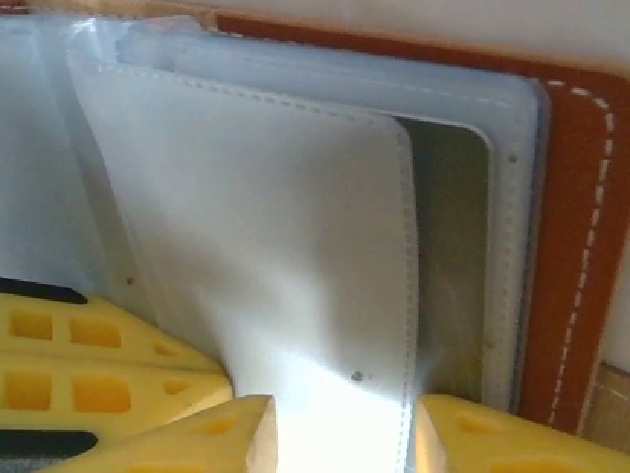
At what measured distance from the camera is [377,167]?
77 millimetres

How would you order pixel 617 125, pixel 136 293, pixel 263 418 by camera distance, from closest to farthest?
pixel 617 125
pixel 263 418
pixel 136 293

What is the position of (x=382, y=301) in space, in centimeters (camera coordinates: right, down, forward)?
(1.0, 0.9, 8.9)

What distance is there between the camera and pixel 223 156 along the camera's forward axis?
90mm

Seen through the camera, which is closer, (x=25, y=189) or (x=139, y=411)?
(x=139, y=411)

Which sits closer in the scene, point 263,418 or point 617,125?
point 617,125

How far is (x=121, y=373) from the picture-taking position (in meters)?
0.113

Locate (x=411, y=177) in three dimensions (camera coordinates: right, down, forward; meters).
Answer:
(0.012, -0.007, 0.075)

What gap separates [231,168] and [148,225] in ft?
0.091

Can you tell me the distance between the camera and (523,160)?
6.6cm

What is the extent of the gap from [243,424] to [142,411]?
0.111ft

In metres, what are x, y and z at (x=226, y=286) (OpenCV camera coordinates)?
(-0.015, 0.009, 0.108)

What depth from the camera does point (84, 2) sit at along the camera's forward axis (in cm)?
9.7

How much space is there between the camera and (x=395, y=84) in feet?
0.231

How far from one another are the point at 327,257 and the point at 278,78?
2.7cm

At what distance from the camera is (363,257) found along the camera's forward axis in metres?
0.087

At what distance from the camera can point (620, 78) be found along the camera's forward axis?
0.191 ft

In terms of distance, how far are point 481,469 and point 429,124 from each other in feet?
0.130

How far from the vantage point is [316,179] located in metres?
0.083

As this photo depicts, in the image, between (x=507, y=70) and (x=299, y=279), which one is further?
(x=299, y=279)

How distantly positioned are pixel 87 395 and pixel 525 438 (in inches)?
2.95

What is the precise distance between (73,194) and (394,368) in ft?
0.234

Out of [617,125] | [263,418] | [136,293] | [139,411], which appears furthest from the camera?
[136,293]
